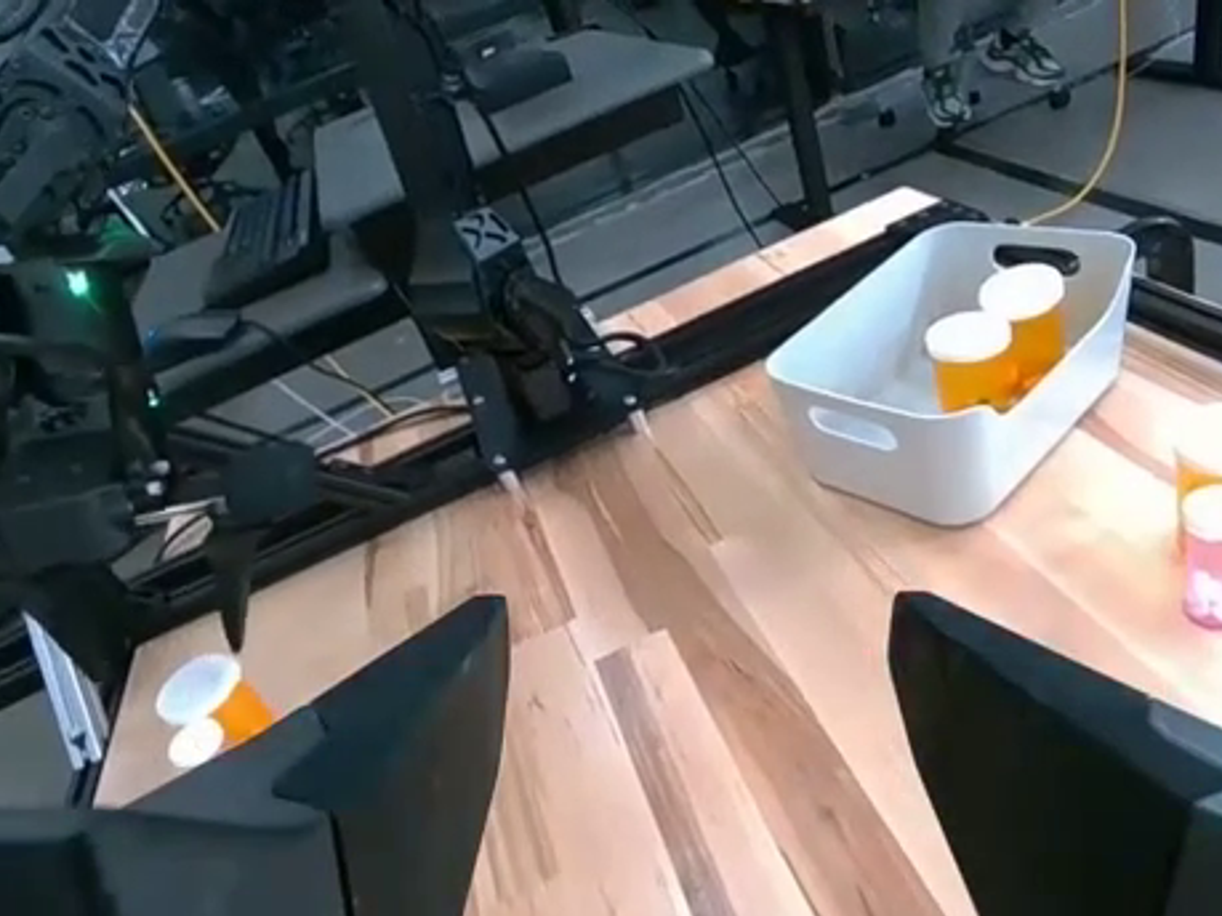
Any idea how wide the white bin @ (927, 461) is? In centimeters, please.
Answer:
22.2 centimeters
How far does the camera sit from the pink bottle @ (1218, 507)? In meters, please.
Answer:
0.350 meters
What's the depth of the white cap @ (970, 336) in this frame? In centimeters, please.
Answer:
48.9 centimeters
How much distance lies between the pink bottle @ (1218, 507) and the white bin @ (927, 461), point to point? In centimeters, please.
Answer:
13.0 centimeters
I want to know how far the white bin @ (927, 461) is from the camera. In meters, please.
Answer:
0.444 meters
